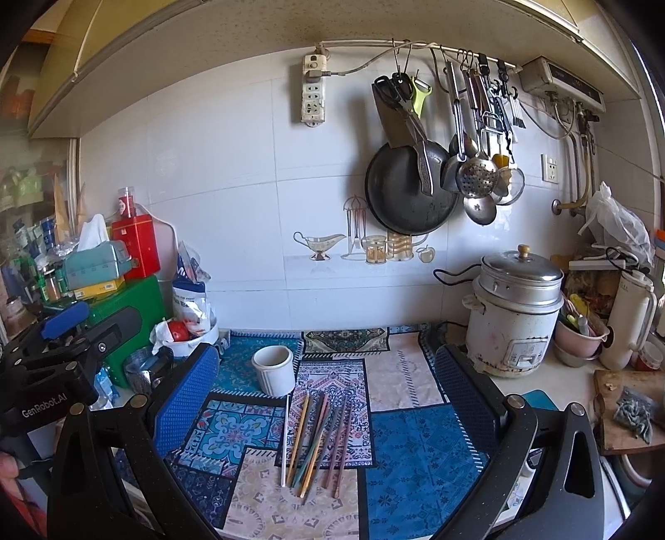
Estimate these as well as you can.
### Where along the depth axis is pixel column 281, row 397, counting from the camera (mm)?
540mm.

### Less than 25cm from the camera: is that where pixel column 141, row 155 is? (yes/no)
No.

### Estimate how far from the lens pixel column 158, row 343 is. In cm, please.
57cm.

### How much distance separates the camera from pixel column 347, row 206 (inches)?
25in.

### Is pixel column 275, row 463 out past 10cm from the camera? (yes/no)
Yes.

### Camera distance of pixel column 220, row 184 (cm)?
63cm.

